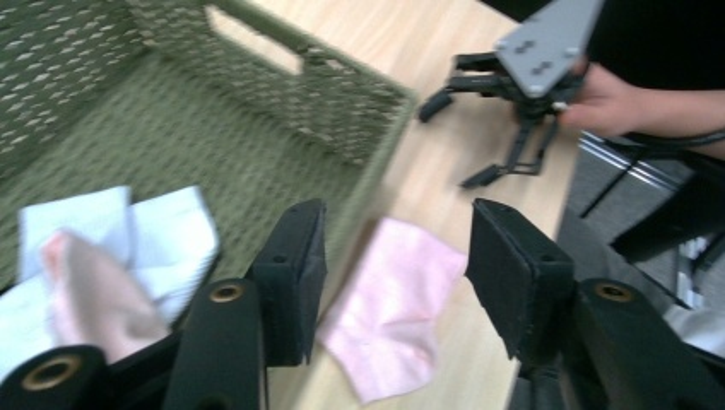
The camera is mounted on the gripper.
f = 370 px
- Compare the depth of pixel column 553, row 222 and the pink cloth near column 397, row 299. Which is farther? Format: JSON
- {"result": "pixel column 553, row 222"}
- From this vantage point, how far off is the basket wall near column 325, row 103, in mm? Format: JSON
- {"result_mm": 287}
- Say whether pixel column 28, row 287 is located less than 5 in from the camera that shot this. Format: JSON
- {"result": false}
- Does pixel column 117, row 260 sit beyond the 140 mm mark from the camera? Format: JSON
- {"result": true}
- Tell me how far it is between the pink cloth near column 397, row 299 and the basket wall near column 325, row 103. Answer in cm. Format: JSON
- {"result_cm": 16.9}
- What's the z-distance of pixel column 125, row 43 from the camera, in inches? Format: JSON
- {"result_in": 12.7}
